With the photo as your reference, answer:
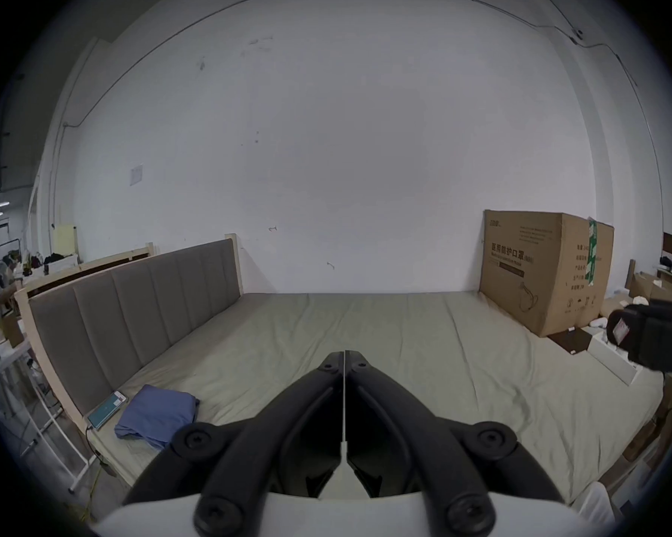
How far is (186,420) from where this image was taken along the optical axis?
0.333 m

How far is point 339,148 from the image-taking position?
1.050 meters

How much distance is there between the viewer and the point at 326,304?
107.3 centimetres

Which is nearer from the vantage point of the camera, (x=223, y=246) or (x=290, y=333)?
(x=290, y=333)

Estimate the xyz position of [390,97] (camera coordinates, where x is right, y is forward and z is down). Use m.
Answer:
(0.302, 0.930, -0.980)

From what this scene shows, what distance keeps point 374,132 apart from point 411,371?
3.767ft

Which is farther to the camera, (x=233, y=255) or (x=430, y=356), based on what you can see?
(x=233, y=255)

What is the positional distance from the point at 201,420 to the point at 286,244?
39.10 inches

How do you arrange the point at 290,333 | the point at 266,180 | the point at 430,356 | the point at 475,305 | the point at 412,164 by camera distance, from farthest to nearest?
the point at 266,180 → the point at 412,164 → the point at 475,305 → the point at 290,333 → the point at 430,356

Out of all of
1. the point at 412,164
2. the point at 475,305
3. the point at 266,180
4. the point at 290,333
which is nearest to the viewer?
the point at 290,333

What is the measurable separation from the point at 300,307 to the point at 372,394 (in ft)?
3.290

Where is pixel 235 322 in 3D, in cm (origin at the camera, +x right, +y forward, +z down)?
(-46.4, 89.1, 24.8)

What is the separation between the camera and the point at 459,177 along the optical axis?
1007 mm

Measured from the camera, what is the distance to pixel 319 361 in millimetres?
626

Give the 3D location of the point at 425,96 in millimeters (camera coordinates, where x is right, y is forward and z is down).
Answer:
(515, 896, -1005)

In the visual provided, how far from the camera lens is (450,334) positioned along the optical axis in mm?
708

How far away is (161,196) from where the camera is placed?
1.223 metres

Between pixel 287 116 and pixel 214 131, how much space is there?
0.531 meters

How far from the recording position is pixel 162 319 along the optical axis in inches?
24.90

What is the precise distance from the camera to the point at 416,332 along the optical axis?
0.761m

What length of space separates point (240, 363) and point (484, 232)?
1.392 metres

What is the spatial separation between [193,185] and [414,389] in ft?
5.380

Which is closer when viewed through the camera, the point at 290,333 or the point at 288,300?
the point at 290,333
